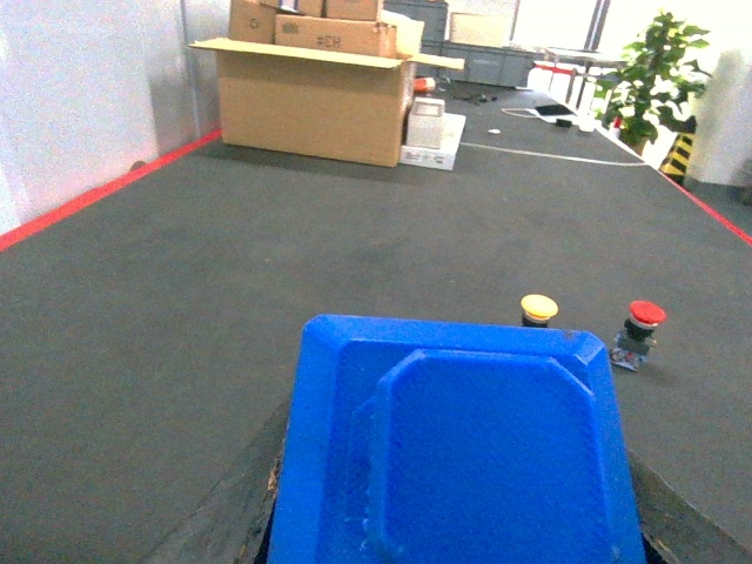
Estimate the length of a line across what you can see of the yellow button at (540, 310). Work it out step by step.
True size ~ 4.0 cm
Edges: (522, 310), (558, 310)
Apparent size = 558 - 522 = 36 px
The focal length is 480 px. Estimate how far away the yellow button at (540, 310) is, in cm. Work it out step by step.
Depth = focal length * true size / apparent size = 480 * 4.0 / 36 = 53.3 cm
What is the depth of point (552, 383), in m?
0.068
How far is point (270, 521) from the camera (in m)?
0.064
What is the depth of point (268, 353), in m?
0.546
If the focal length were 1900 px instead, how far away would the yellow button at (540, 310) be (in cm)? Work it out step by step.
Depth = focal length * true size / apparent size = 1900 * 4.0 / 36 = 211.1 cm
